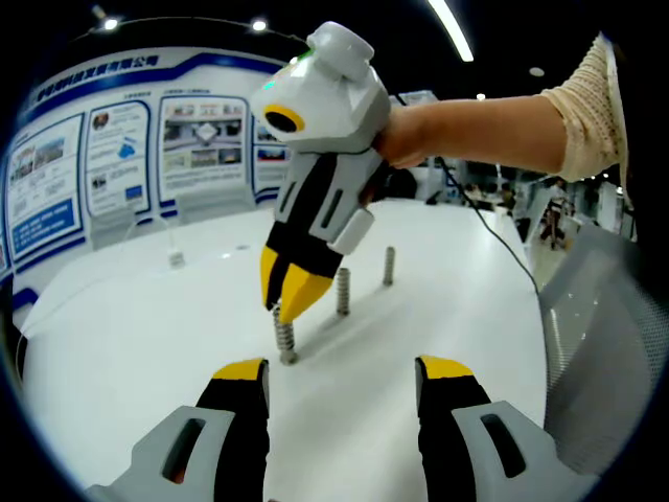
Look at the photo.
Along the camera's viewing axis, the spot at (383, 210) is 1059 millimeters out.
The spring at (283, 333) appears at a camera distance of 173 millimeters.
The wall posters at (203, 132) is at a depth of 1572 millimeters.
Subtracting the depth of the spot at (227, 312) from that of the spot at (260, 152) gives 1854 millimeters.
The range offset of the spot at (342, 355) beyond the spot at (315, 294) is 51 millimeters.
